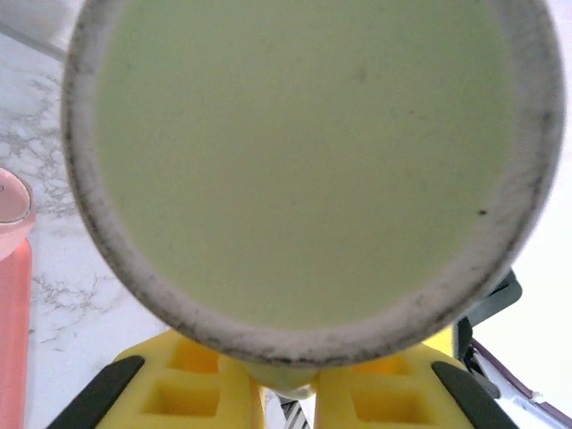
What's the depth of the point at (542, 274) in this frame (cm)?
61.5 centimetres
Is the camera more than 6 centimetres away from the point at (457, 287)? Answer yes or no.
No
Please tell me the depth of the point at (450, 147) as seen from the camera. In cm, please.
5.1 centimetres
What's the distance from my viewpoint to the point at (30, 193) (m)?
0.261 metres
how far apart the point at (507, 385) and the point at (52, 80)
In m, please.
0.671 metres
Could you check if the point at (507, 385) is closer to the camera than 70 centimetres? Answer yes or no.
Yes
